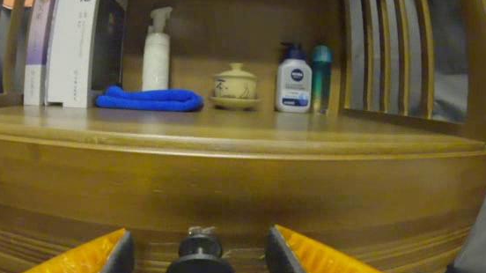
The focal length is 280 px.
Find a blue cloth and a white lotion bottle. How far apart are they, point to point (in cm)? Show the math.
Blue cloth: pixel (172, 98), depth ≈ 37.1 cm
White lotion bottle: pixel (156, 49), depth ≈ 45.9 cm
Difference across the image ≈ 10.9 cm
Depth difference = 45.9 − 37.1 = 8.8 cm
Total distance = √(difference across the image² + depth difference²) = √(10.9² + 8.8²) = 14.0 cm
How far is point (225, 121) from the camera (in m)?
0.28
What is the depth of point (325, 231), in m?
0.16
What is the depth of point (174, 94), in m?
0.37
